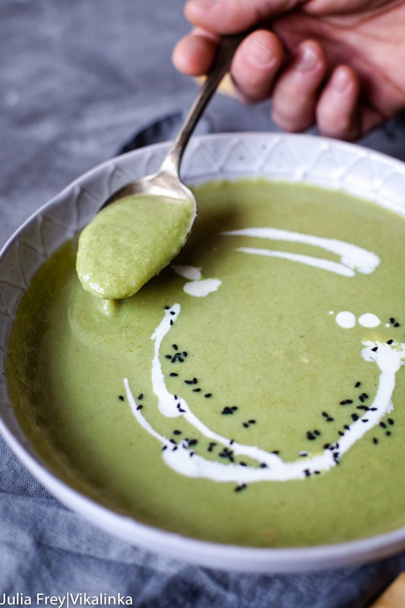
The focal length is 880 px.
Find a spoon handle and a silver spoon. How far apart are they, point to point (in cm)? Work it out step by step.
Spoon handle: pixel (201, 101), depth ≈ 37.3 cm
Silver spoon: pixel (133, 216), depth ≈ 33.9 cm
Difference in the image plane ≈ 5.9 cm
Depth difference = 37.3 - 33.9 = 3.4 cm
Straight-line distance = √(difference in the image plane² + depth difference²) = √(5.9² + 3.4²) = 6.8 cm
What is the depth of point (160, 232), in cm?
33.4
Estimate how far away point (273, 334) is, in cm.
32.0
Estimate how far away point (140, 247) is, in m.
0.327
